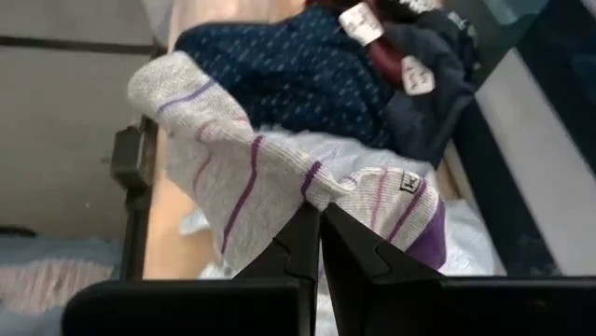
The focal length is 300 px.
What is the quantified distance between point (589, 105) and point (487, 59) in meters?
0.318

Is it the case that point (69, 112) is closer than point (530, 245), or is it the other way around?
point (530, 245)

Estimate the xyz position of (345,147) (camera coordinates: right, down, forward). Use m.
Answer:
(0.053, -0.022, 0.340)

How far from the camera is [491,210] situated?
34.1 centimetres

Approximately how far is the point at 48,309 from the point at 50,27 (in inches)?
62.05

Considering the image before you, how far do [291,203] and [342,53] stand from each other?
0.274 m

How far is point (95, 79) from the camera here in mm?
1342

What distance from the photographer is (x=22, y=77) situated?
4.237 feet

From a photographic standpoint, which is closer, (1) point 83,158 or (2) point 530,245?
(2) point 530,245

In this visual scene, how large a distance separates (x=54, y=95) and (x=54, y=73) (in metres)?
0.128

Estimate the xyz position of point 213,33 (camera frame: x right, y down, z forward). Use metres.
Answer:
(-0.092, -0.146, 0.327)

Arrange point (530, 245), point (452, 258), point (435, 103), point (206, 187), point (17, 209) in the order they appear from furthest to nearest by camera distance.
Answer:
point (17, 209) → point (435, 103) → point (530, 245) → point (452, 258) → point (206, 187)

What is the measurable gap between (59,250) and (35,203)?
835 mm

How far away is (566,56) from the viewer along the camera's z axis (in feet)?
0.811

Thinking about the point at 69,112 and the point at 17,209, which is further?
the point at 69,112

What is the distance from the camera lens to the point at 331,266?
88 mm

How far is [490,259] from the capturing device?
0.296 metres

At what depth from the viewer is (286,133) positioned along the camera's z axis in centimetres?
34.9

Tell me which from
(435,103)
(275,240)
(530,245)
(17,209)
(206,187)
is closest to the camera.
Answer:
(275,240)

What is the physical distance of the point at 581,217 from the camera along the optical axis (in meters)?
0.246

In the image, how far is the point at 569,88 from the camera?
0.814ft

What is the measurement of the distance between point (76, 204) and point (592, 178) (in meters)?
1.344

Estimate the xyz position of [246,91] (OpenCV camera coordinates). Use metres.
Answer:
(-0.058, -0.085, 0.341)
